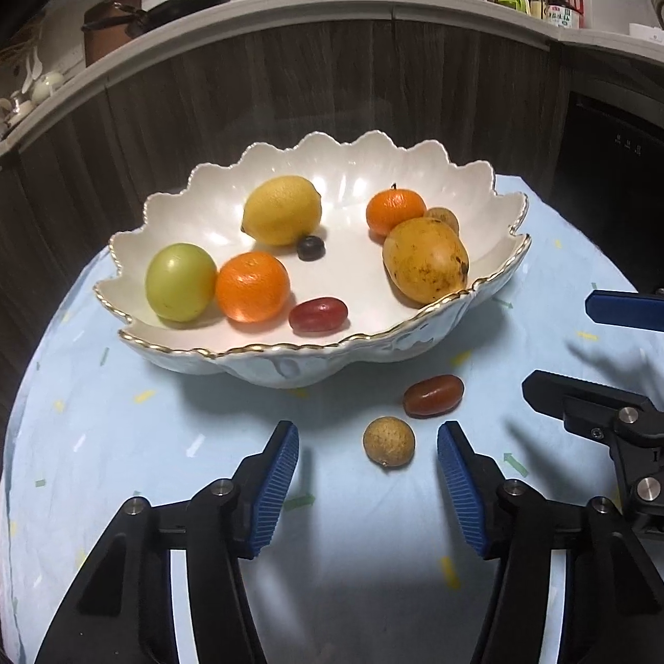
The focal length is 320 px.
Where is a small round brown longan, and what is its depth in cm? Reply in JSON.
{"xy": [389, 441], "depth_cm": 12.5}
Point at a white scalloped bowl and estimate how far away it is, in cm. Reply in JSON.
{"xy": [216, 220], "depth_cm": 24.1}
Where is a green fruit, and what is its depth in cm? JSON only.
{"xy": [180, 282], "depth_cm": 15.1}
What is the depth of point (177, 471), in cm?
13.0
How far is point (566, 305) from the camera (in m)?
0.193
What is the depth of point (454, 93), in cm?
46.6
